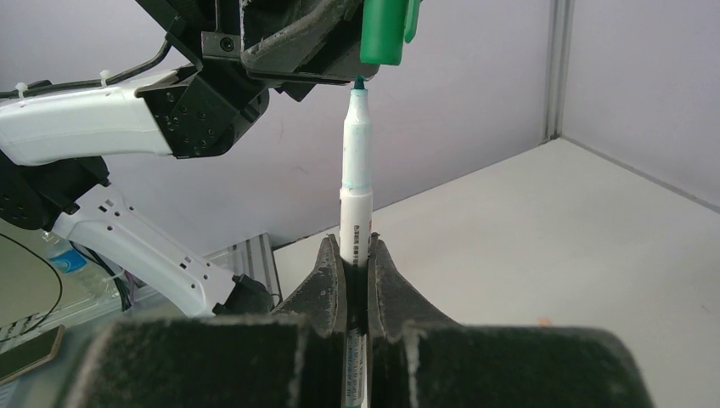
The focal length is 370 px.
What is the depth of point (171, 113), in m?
0.263
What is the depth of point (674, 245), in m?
0.553
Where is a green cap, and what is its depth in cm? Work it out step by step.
Location: (379, 27)
Edge pixels: (363, 29), (414, 33)
Size in pixels = √((414 − 363)² + (33 − 29)²) = 51 px
Real size ≈ 1.3 cm
Distance = focal length × real size ÷ size in pixels = 370 × 1.3 ÷ 51 = 9.4 cm
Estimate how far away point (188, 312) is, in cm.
44.0
